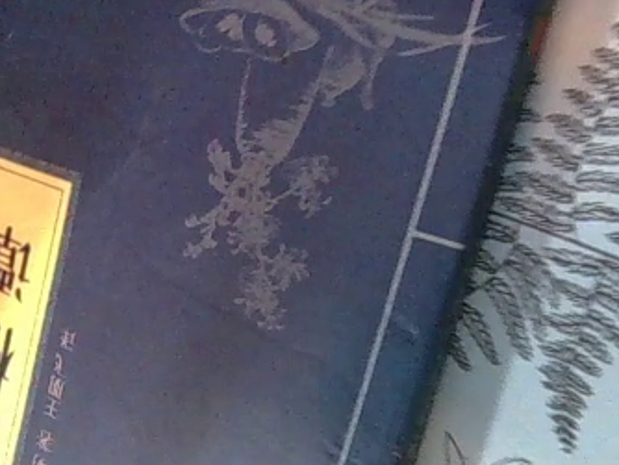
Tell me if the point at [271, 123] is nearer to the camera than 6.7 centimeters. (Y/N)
N
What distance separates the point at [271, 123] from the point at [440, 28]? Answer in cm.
Estimated: 3.3 centimeters.
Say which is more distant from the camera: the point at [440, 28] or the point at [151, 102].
The point at [151, 102] is further.
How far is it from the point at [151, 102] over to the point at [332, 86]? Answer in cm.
It's about 4.1 centimeters.
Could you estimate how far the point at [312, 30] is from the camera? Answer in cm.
Estimated at 12.7 centimeters.
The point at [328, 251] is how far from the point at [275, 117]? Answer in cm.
About 2.6 centimeters, straight-line.
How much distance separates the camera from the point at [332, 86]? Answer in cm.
Approximately 12.5 centimeters.
